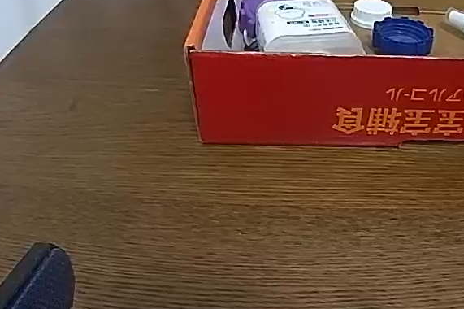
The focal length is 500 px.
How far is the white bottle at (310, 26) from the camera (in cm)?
34.2
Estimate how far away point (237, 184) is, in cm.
29.2
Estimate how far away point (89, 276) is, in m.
0.23
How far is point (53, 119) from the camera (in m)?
0.34
